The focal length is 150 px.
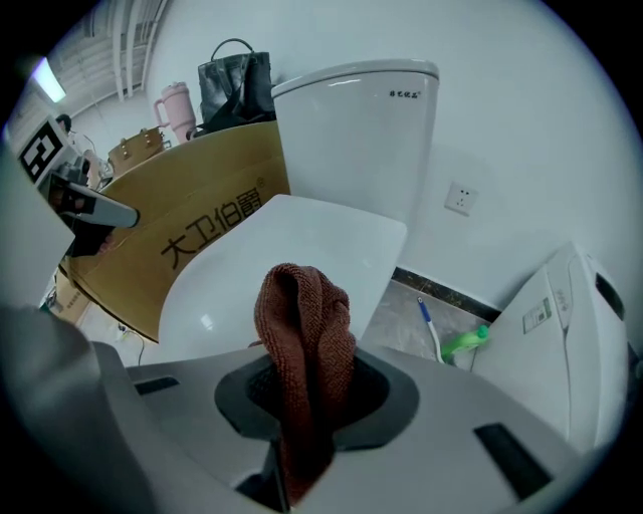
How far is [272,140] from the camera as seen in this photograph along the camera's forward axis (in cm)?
41.0

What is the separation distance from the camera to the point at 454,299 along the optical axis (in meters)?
0.542

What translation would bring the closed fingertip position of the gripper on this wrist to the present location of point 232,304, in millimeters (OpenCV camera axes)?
(-132, 16, 104)

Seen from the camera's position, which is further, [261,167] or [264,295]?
[261,167]

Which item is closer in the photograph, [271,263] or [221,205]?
[271,263]

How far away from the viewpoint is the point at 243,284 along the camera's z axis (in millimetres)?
233

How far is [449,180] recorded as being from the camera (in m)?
0.331

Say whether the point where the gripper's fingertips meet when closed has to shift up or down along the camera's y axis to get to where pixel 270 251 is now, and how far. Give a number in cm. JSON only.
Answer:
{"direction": "up", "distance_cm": 6.9}

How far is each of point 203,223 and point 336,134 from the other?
1.307ft

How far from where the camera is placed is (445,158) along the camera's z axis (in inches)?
11.88

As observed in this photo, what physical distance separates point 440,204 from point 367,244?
358mm

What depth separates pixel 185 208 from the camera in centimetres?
29.6

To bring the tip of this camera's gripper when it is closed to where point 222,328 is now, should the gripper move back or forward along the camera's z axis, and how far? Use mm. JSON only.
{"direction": "forward", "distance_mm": 81}

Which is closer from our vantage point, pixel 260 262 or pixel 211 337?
pixel 211 337

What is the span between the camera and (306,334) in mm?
78

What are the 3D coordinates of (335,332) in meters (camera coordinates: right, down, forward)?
(0.007, 0.041, 0.080)

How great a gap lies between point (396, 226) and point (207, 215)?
1.532ft

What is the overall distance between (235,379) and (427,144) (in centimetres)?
35.4

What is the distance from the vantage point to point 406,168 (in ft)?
0.748

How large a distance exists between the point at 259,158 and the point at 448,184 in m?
0.578

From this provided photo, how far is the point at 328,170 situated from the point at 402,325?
24.24 inches

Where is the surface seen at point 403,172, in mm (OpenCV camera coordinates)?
(147, -160, 235)

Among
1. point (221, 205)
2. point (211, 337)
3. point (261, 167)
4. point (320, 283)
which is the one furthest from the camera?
point (261, 167)

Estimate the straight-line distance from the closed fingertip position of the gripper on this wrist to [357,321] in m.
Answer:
0.087

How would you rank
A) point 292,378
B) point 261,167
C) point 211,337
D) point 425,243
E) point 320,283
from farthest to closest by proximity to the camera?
point 425,243, point 261,167, point 211,337, point 320,283, point 292,378

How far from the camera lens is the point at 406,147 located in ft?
0.670

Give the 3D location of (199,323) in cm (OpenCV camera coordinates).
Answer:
(-19.4, 10.1, 19.1)
